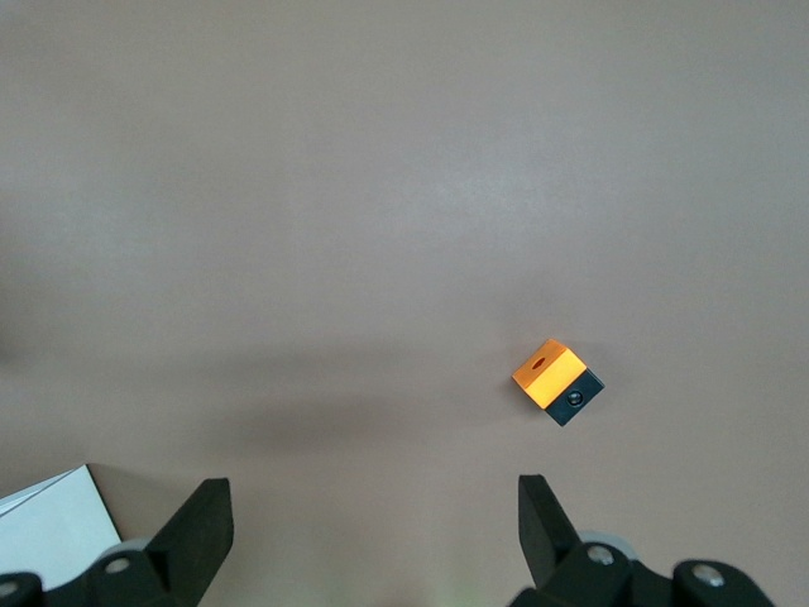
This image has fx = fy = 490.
| lens-to-block at (554, 376) distance (centimetres) | 56.9 |
| the block at (554, 376) - width (centimetres) | 8.8 |
